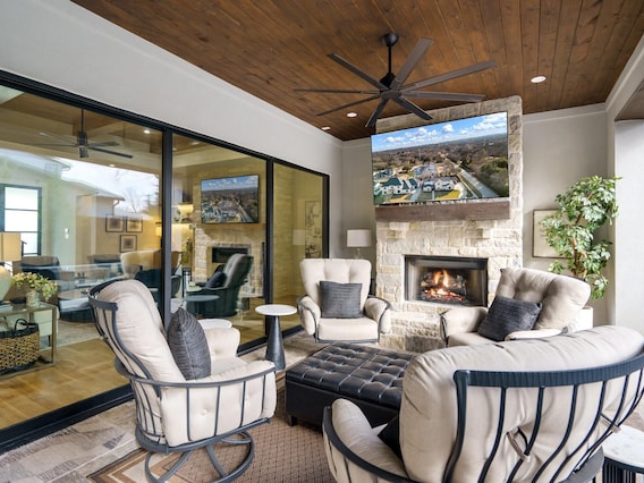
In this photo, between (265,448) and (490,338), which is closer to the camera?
(265,448)

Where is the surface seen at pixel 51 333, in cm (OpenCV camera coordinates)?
(-193, 66, 258)

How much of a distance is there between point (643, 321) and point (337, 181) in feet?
13.9

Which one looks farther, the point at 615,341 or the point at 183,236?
the point at 183,236

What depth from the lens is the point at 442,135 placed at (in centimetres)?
441

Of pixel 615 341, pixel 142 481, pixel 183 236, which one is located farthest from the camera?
pixel 183 236

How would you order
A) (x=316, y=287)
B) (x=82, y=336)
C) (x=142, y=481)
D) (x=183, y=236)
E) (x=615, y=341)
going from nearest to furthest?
1. (x=615, y=341)
2. (x=142, y=481)
3. (x=82, y=336)
4. (x=183, y=236)
5. (x=316, y=287)

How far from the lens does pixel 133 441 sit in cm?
229

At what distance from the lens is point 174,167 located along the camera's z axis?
10.9 feet

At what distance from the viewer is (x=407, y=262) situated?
4961 mm

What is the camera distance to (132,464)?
6.73 ft

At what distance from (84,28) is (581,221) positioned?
17.5 ft

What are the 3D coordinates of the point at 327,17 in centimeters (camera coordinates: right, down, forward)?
(4, -166, 268)

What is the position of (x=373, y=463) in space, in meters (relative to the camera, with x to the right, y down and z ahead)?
(0.16, 0.69, 1.12)

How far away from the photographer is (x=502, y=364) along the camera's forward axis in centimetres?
93

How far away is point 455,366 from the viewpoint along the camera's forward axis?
917 millimetres

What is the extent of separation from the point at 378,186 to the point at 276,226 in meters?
1.48

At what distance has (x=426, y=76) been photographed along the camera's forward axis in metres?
3.67

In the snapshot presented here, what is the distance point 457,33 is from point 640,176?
2.53 meters

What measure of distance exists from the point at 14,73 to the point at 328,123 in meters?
3.59

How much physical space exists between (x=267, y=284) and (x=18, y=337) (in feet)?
8.21

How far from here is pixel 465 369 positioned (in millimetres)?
914

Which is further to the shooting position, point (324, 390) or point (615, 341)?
point (324, 390)
